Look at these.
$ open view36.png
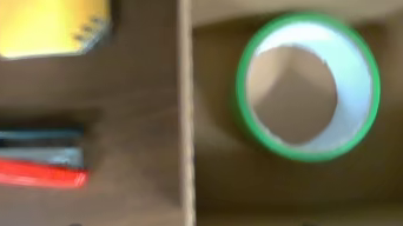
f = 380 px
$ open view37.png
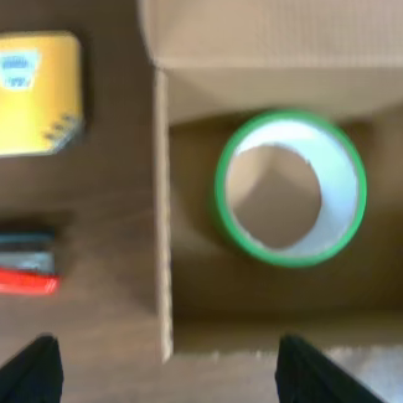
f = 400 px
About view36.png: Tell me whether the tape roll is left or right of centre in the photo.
right
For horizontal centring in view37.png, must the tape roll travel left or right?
left
